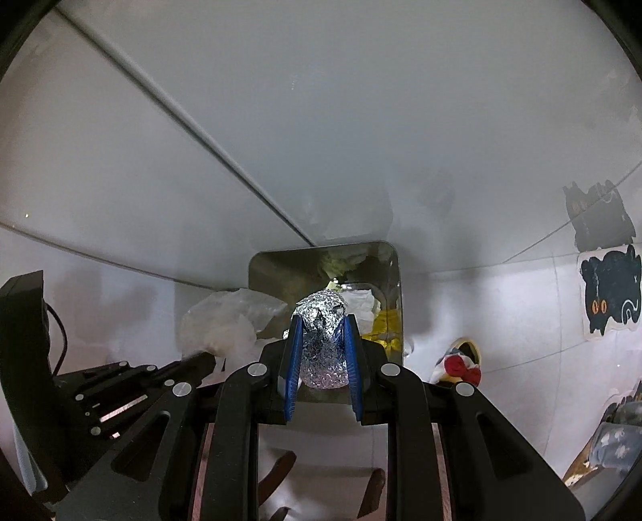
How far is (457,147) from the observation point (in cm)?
11.9

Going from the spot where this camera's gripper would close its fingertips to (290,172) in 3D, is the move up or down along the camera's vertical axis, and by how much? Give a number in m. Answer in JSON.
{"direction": "up", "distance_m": 0.095}

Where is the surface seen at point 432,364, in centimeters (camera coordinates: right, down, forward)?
(27.4, 24.7, 52.4)

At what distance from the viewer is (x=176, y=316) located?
0.493m

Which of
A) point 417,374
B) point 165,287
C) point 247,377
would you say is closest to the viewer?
point 247,377

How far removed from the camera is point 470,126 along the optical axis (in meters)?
0.100

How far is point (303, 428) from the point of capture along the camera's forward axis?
1.922ft

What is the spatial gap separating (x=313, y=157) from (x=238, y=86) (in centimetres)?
6.5

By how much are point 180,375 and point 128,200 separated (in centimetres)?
14.9

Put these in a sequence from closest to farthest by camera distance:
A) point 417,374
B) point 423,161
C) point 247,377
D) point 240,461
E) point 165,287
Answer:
point 240,461 → point 247,377 → point 423,161 → point 165,287 → point 417,374

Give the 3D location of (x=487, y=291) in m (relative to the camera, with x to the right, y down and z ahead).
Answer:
(0.423, 0.071, 0.518)

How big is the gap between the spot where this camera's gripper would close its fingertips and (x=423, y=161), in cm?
12.0

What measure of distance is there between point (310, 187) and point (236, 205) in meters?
0.066

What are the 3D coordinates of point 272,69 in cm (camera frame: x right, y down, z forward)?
(-1.9, -7.7, 7.4)

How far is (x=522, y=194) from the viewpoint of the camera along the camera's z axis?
0.162m

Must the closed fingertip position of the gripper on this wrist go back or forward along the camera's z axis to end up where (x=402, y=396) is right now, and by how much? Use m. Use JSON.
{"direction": "back", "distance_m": 0.064}

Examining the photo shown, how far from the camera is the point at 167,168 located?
0.428ft

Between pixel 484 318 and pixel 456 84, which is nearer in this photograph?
pixel 456 84

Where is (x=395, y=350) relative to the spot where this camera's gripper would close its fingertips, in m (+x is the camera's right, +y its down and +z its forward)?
(0.085, 0.063, 0.132)

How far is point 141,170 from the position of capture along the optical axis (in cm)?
12.5

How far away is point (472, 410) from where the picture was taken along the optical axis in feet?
0.173

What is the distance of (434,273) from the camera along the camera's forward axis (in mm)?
555

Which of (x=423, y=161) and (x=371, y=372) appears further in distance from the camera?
(x=423, y=161)

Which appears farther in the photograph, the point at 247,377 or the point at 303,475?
the point at 303,475

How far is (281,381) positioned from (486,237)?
0.333 m

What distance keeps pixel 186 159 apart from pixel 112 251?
28.9 centimetres

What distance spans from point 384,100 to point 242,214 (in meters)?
0.156
